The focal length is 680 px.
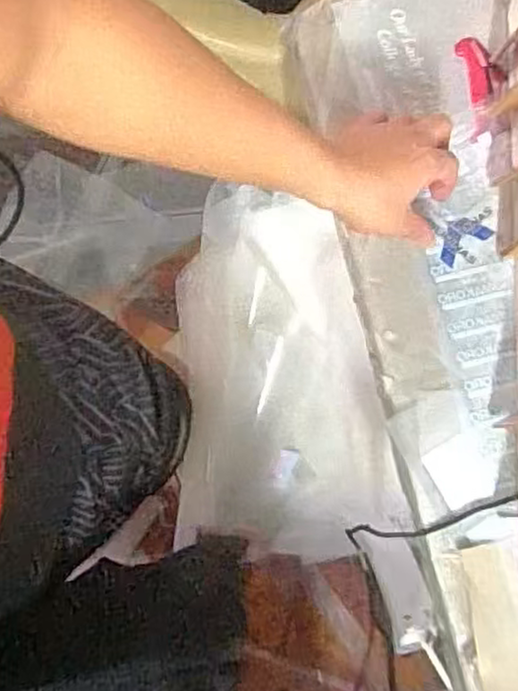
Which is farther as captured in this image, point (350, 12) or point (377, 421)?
point (377, 421)

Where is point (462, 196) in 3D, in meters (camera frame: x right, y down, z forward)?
(0.174, -0.128, 0.562)

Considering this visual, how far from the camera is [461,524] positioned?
0.531m

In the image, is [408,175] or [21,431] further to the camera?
[408,175]

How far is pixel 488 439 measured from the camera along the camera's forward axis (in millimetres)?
539

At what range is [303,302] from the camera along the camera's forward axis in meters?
1.005

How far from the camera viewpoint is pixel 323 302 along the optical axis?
99.3cm

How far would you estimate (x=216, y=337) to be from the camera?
3.490 ft

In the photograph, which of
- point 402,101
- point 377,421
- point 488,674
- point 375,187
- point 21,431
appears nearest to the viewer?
point 21,431

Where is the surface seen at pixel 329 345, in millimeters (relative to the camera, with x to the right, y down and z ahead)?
(105, -3, 995)

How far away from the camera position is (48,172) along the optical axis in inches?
54.90

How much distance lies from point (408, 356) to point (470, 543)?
0.149 m

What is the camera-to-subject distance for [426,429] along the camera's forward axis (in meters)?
0.542

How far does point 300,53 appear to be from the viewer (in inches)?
23.18

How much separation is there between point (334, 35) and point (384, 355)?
28.9 cm

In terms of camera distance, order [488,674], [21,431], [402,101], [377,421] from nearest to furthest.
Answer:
[21,431] → [488,674] → [402,101] → [377,421]

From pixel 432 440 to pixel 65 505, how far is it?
0.277 m

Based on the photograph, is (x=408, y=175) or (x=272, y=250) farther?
(x=272, y=250)

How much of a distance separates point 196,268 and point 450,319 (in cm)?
57.9

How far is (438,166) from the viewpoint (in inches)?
19.53

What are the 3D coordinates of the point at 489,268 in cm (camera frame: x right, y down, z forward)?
(19.4, -6.6, 55.9)

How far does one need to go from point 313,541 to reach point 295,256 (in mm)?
411

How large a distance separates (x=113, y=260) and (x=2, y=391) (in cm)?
108.1
